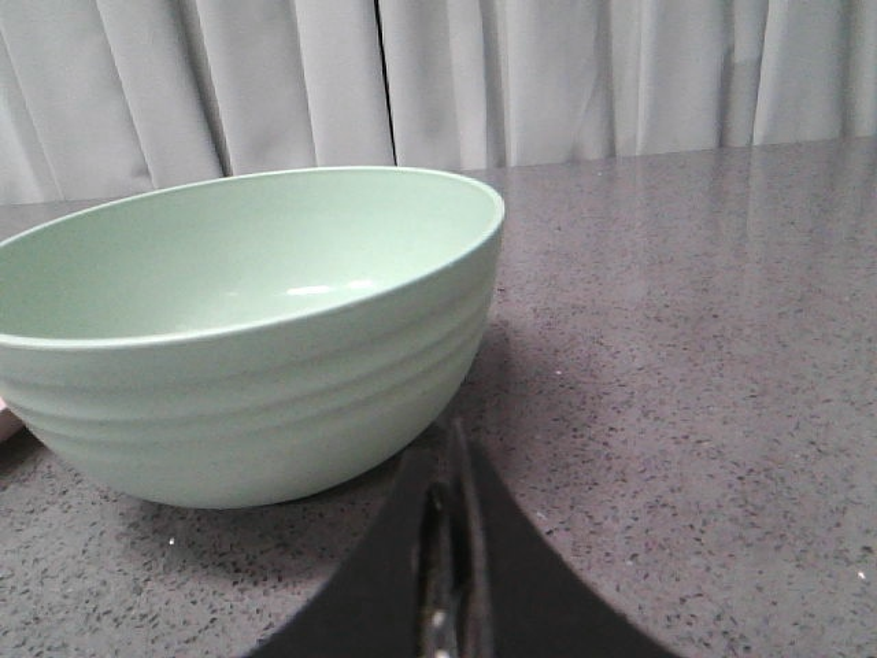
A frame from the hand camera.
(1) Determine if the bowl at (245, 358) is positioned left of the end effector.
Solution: yes
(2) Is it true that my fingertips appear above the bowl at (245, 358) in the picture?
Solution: no
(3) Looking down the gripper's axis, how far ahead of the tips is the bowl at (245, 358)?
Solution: 60 millimeters
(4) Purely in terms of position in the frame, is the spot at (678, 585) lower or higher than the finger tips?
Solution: lower
